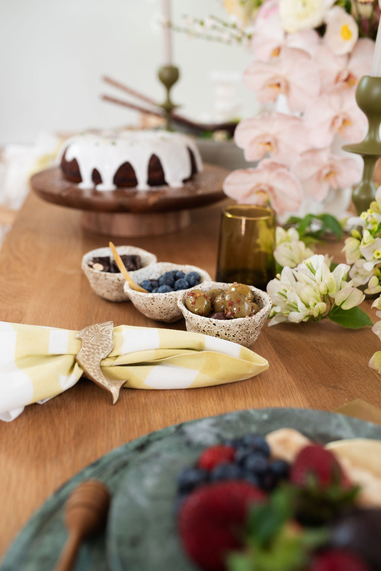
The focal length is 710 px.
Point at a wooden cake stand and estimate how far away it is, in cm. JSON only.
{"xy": [133, 203], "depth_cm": 103.8}
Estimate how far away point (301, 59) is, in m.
0.964
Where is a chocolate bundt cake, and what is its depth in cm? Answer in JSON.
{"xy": [129, 160], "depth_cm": 109.5}
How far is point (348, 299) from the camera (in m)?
0.804
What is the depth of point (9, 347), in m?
0.711
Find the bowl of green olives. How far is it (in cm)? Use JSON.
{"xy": [225, 310], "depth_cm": 76.8}
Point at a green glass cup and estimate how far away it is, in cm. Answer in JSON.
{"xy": [246, 245], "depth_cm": 89.6}
